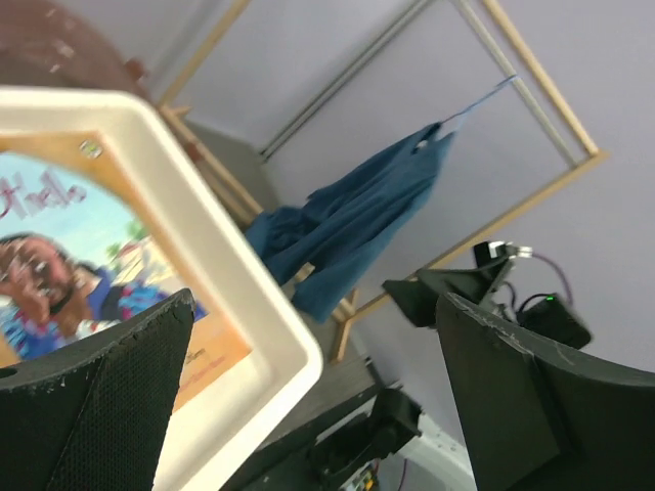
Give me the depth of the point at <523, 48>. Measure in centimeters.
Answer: It's 62.3 centimeters away.
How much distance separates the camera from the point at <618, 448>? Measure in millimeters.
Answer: I'd say 62 millimeters.
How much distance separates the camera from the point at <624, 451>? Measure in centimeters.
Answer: Approximately 6.2 centimeters.
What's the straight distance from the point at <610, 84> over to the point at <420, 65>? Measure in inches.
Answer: Around 15.8 inches, point to point.
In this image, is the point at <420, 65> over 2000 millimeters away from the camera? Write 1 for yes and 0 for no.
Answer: 0
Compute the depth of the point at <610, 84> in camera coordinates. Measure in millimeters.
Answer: About 740 millimeters.
